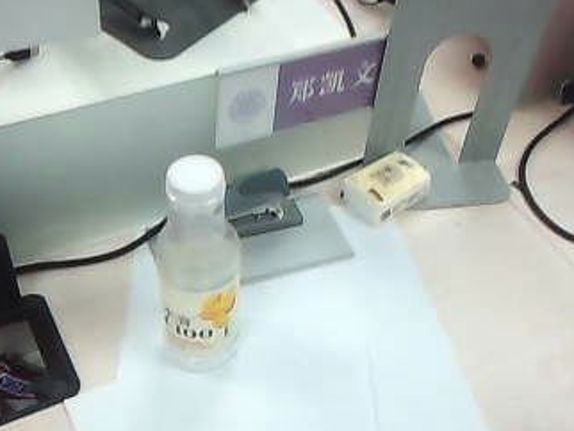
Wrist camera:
Which has the larger depth value, the spot at pixel column 182, row 398 or the spot at pixel column 560, row 107? -> The spot at pixel column 560, row 107.
Estimate the camera's range to the spot at pixel column 216, row 415. -> About 0.652 metres.
Could you estimate how far the spot at pixel column 84, row 73 is from the camera? -> About 0.872 metres.
Who's farther from the camera here, the spot at pixel column 41, row 269 or the spot at pixel column 180, row 294? -> The spot at pixel column 41, row 269.
Say the depth of the spot at pixel column 503, row 421. -> About 0.672 metres.
The spot at pixel column 216, row 415 is how far from the spot at pixel column 180, row 294? -> About 0.112 metres.
Based on this photo, what's the distance between the spot at pixel column 560, row 107 and the spot at pixel column 503, row 421? -> About 0.452 metres.
